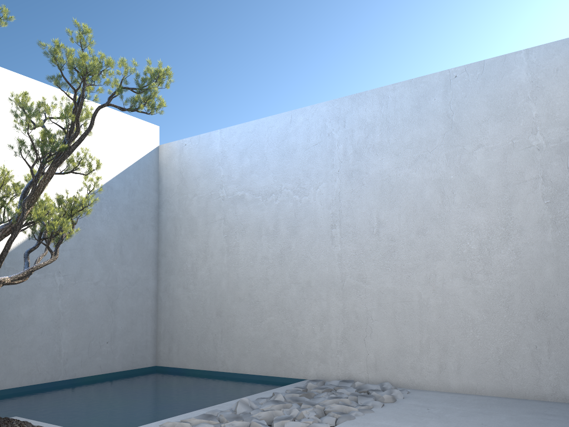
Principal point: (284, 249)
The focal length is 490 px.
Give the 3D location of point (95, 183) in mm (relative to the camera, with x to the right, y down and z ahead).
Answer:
(-1389, -485, 3618)

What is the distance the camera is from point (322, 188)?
4.88 metres

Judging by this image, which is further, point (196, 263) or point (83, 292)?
point (196, 263)

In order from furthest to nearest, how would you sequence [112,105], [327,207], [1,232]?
[327,207] > [112,105] > [1,232]

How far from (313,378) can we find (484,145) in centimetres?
262

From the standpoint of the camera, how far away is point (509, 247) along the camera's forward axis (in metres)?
3.89

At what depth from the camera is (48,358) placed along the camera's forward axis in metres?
4.84

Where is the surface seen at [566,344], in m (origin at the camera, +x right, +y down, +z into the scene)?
(2.08, 0.70, 3.63)

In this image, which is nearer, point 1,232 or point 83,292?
point 1,232

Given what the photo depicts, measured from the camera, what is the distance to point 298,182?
5.04 metres

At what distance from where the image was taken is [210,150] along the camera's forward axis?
5759 mm

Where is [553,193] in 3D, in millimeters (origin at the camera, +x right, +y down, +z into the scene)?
(2056, -427, 3753)

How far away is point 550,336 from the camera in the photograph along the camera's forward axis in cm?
369

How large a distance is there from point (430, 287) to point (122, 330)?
3446mm

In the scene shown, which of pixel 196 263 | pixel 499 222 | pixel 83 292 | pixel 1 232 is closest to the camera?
pixel 1 232

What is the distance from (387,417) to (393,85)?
2.94 meters

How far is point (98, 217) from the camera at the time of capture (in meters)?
5.43

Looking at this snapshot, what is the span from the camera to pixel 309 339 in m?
4.83

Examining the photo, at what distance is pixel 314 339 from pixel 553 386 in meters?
2.06

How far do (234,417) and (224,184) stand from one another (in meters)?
3.05

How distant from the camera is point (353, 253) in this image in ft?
15.2

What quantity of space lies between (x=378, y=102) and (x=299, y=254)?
1640mm

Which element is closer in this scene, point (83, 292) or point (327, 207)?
point (327, 207)
